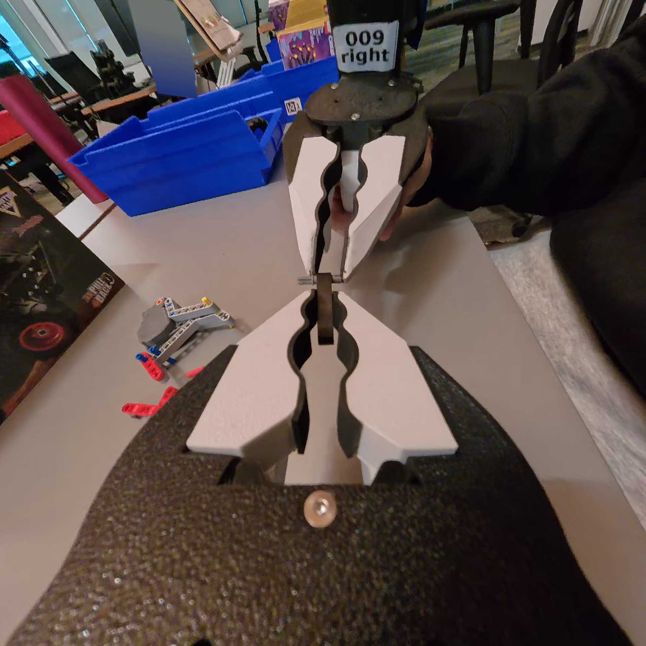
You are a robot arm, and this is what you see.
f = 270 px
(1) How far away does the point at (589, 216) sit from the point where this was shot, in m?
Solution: The camera is 0.233 m from the point at (589, 216).
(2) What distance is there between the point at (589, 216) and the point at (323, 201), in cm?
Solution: approx 24.2 cm
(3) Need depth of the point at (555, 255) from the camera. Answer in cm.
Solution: The point at (555, 255) sits about 25.5 cm away.
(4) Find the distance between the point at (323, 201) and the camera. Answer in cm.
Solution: 15.6 cm.
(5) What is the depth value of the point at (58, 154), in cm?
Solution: Somewhere near 50.7 cm.
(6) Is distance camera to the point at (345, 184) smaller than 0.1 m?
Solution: No.
